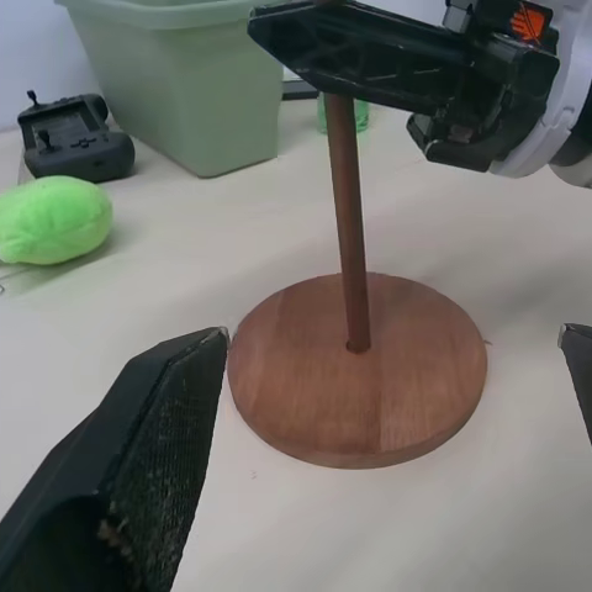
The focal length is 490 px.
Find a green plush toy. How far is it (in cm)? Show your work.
Location: (40, 221)
Endpoints: (13, 189), (50, 264)
Size in the image = √((50 − 13)² + (264 − 189)²) = 84 px
Real size ≈ 5.8 cm
Depth = focal length × real size / size in the image = 490 × 5.8 / 84 = 33.8 cm
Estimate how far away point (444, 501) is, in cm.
20.8
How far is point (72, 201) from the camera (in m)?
0.33
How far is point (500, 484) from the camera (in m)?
0.21
